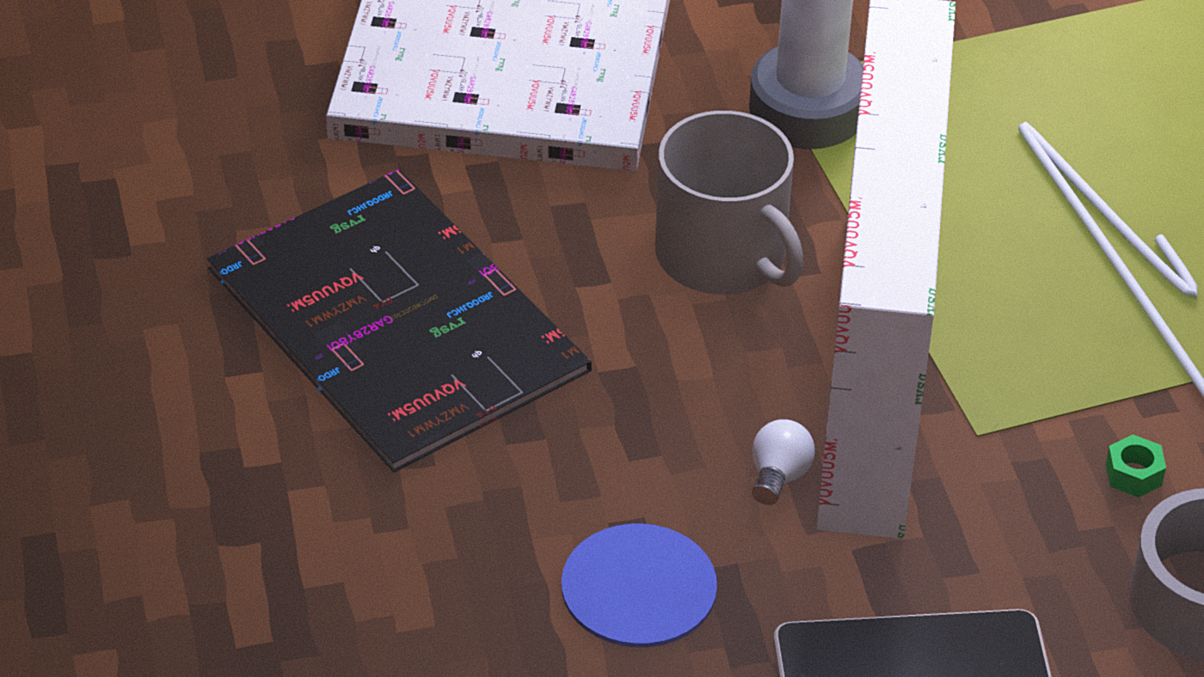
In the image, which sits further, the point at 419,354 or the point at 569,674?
the point at 419,354

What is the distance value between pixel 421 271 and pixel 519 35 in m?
0.229

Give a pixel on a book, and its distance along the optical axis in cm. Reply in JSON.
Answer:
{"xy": [398, 319], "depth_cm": 197.1}

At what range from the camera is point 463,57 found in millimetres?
2131

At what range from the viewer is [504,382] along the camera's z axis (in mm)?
1933

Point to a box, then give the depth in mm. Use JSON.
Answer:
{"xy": [888, 269], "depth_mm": 1747}

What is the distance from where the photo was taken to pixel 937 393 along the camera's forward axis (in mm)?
1947

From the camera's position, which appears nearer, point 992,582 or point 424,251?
point 992,582

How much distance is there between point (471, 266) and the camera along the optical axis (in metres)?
2.005

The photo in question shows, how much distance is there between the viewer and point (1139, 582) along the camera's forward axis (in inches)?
71.11

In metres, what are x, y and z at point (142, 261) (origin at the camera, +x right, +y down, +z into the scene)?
(-0.299, -0.050, 2.017)

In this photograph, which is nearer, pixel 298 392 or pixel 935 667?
pixel 935 667

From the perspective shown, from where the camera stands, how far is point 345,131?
209.5cm

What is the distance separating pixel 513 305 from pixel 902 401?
1.028 feet

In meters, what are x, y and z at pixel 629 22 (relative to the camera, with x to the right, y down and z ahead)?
(0.019, -0.220, 2.160)

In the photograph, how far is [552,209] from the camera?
205.8cm

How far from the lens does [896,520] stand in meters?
1.848

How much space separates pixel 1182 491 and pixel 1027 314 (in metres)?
0.210

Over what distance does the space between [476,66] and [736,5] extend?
0.207 metres
